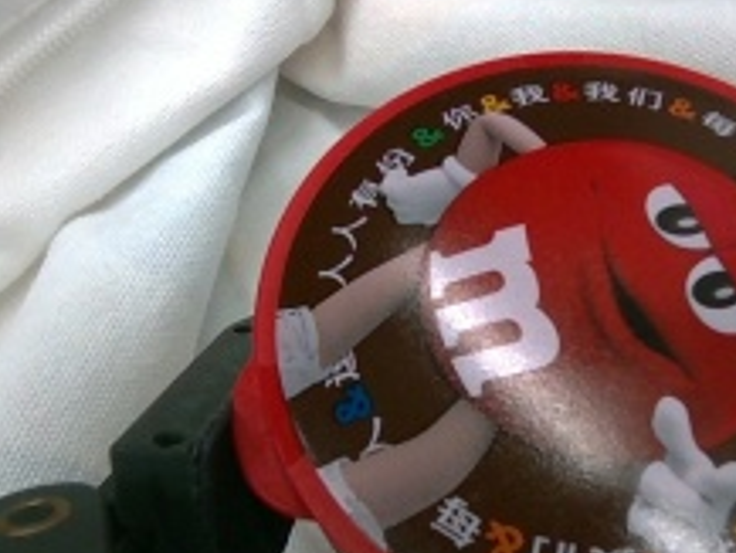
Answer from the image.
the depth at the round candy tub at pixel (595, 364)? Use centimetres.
Maybe 6.3 centimetres.
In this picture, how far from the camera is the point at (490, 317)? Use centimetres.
I'd say 6.7 centimetres.
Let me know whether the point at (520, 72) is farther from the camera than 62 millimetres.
Yes
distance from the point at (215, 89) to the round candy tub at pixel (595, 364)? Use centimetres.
My estimate is 11.3 centimetres.
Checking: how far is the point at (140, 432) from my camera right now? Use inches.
About 2.9 inches from the camera.
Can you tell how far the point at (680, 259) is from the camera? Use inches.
Its depth is about 2.6 inches.
